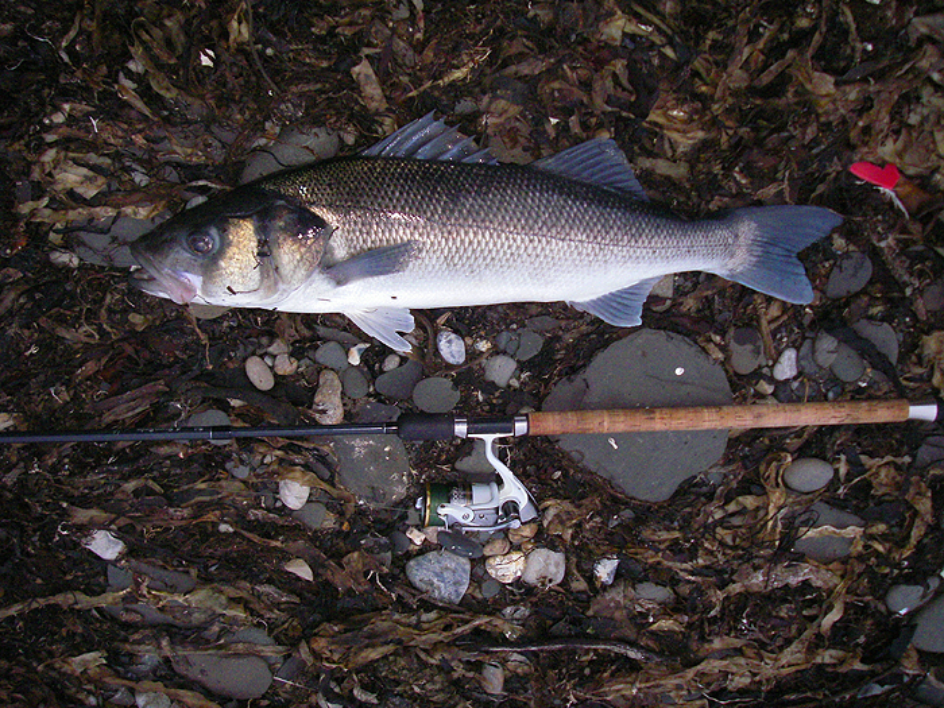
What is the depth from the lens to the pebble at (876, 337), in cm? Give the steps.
Edges: (853, 323), (897, 360)
Real size parallel to the image plane ≈ 5.6 cm
Apparent size = √((897 - 853)² + (360 - 323)²) = 57 px
Focal length ≈ 1030 px
Depth = focal length × real size / apparent size = 1030 × 5.6 / 57 = 101.2 cm
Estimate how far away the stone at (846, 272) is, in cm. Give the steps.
Edges: (862, 253), (830, 298)
Real size parallel to the image plane ≈ 5.6 cm
Apparent size = √((862 - 830)² + (298 - 253)²) = 55 px
Depth = focal length × real size / apparent size = 1030 × 5.6 / 55 = 104.9 cm
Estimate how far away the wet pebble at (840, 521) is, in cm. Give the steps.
Edges: (798, 523), (852, 544)
Real size parallel to the image plane ≈ 5.8 cm
Apparent size = √((852 - 798)² + (544 - 523)²) = 58 px
Depth = focal length × real size / apparent size = 1030 × 5.8 / 58 = 103.0 cm
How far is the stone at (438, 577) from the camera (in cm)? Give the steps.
Edges: (405, 571), (470, 571)
Real size parallel to the image plane ≈ 6.4 cm
Apparent size = 470 - 405 = 65 px
Depth = focal length × real size / apparent size = 1030 × 6.4 / 65 = 101.4 cm
